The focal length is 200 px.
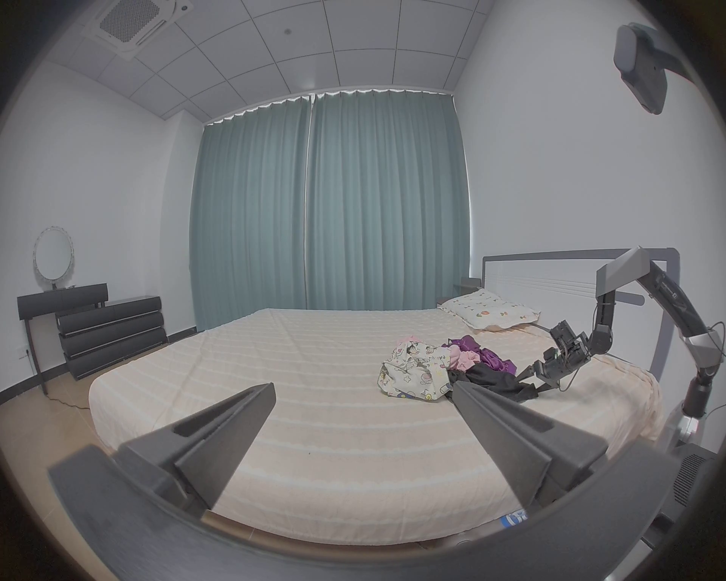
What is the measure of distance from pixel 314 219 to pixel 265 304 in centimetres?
107.0

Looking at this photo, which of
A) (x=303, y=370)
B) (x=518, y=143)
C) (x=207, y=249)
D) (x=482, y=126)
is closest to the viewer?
(x=303, y=370)

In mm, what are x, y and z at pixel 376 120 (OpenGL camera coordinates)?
(158, 1860, -1734)

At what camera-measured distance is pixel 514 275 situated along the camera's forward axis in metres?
1.13

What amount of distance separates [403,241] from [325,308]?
1038 millimetres

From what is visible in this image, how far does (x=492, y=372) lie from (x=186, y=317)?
9.969 feet

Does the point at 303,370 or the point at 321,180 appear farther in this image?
the point at 321,180

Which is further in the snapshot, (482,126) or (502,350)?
(482,126)

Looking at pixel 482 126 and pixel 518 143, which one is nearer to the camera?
pixel 518 143

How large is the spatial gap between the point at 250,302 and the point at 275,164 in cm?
157.6

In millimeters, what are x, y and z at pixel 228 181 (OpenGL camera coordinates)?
(-1605, 1302, -1883)

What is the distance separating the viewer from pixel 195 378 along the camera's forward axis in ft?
1.67

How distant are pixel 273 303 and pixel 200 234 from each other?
1.36m

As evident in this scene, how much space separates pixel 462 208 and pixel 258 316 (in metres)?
2.17

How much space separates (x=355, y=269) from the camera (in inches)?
76.60

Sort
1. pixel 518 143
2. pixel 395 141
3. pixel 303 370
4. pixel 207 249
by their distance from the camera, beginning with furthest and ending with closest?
pixel 207 249, pixel 395 141, pixel 518 143, pixel 303 370

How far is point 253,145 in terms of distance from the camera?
71.47 inches

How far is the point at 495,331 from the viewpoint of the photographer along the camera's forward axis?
949 mm

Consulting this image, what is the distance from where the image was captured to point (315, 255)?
194.6 cm

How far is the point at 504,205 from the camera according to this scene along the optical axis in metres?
1.22

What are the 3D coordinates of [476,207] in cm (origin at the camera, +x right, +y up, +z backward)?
(111.0, 80.5, -165.5)

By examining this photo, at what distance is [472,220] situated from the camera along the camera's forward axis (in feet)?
5.79

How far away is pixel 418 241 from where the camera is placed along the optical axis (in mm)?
1889
